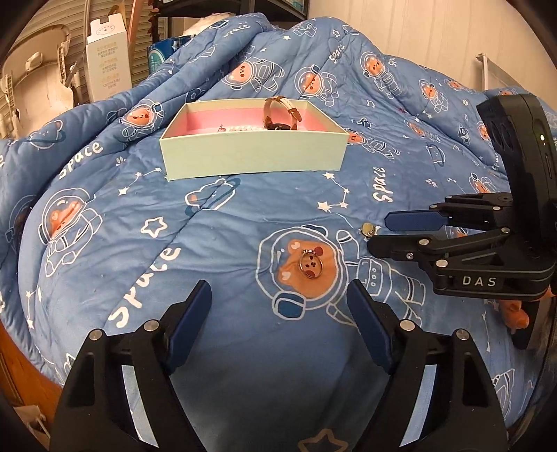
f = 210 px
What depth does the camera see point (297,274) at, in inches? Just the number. 5.5
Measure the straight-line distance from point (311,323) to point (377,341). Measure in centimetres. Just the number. 5.0
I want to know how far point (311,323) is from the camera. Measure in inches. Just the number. 4.5
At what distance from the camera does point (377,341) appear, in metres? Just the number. 0.070
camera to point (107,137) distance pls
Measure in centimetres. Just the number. 20.6
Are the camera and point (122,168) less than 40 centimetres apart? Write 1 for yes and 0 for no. 1
